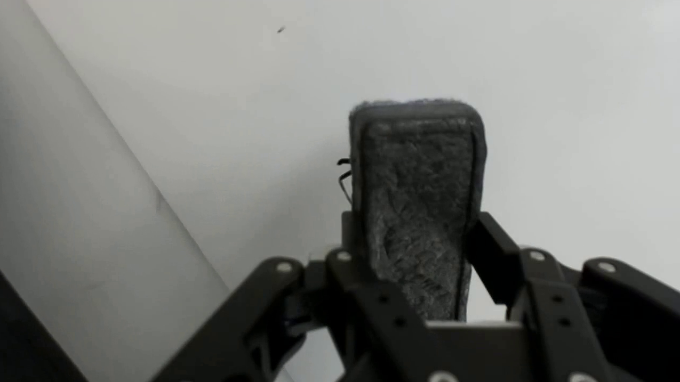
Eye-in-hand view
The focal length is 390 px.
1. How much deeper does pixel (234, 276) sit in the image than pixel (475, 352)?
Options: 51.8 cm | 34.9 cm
34.9 cm
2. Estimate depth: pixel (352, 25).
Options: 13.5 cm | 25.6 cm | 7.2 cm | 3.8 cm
25.6 cm
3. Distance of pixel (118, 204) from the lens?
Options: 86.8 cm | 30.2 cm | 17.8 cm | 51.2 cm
51.2 cm
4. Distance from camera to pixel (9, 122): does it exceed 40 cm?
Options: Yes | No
Yes
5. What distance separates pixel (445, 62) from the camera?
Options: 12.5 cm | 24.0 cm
24.0 cm
